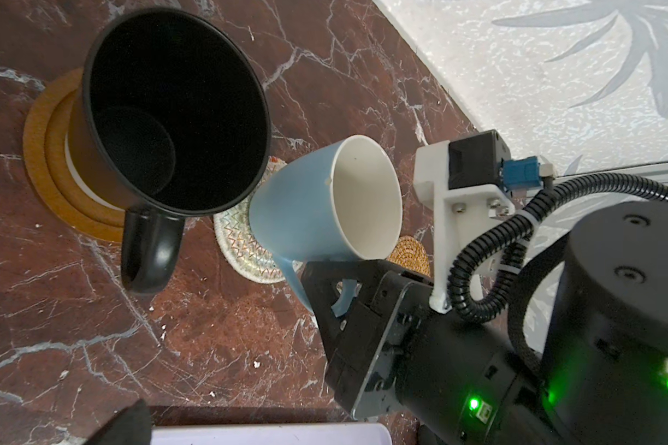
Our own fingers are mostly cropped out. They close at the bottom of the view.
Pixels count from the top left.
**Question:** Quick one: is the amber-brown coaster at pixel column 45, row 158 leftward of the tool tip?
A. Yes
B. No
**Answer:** A.

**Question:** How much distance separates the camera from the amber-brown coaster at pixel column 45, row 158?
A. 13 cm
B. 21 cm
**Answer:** B.

